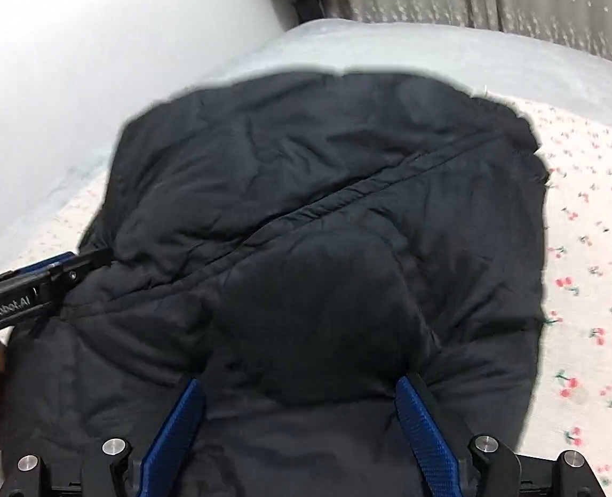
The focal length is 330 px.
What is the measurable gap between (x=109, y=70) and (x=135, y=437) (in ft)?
5.579

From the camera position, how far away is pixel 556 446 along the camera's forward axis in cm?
10.4

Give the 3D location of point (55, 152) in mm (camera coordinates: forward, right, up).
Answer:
(1076, -1076, 464)

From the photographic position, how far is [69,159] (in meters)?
1.143

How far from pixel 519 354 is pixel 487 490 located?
0.062 metres

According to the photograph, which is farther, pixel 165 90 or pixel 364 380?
pixel 165 90

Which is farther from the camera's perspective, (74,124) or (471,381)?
(74,124)

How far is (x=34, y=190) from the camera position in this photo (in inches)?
40.36

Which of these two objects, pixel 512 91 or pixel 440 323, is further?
pixel 512 91

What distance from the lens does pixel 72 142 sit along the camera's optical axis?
113.8 centimetres

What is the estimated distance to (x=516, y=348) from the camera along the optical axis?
9.4 cm

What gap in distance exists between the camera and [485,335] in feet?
0.328

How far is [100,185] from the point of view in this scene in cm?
47.4

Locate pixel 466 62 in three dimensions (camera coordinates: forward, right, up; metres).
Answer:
(0.608, 0.368, 0.448)

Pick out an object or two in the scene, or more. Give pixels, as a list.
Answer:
- jacket [326, 249]

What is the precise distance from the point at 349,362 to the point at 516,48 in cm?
118.2

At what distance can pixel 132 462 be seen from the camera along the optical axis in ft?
0.178

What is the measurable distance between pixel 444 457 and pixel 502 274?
0.235 feet
